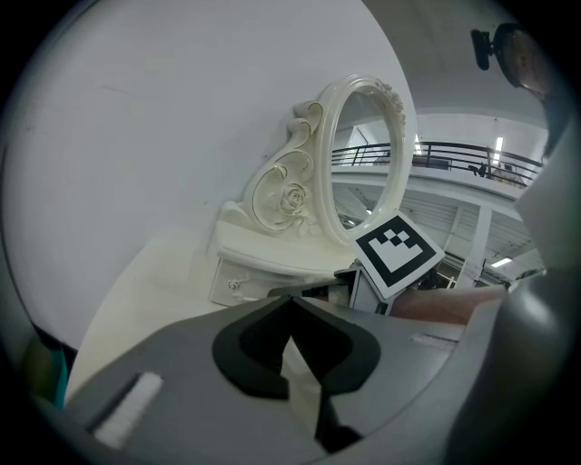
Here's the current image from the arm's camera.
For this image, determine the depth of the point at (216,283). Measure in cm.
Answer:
Around 16.2 centimeters.
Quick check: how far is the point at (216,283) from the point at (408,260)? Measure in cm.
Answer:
Best guess: 20.9 centimeters.
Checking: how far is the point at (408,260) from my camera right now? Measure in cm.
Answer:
Maybe 8.3 centimeters.
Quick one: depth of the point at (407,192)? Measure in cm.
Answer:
Maybe 256.8 centimeters.
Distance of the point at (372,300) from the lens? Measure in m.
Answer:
Estimated at 0.086 meters.
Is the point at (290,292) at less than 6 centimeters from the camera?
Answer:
no
